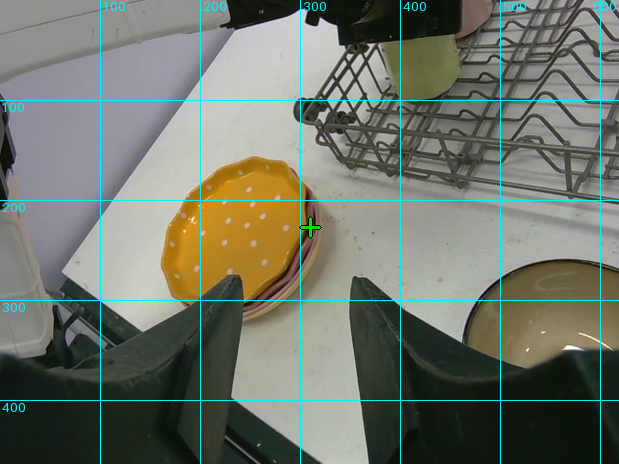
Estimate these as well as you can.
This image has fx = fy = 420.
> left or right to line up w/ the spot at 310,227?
Right.
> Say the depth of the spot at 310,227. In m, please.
Approximately 0.45 metres.
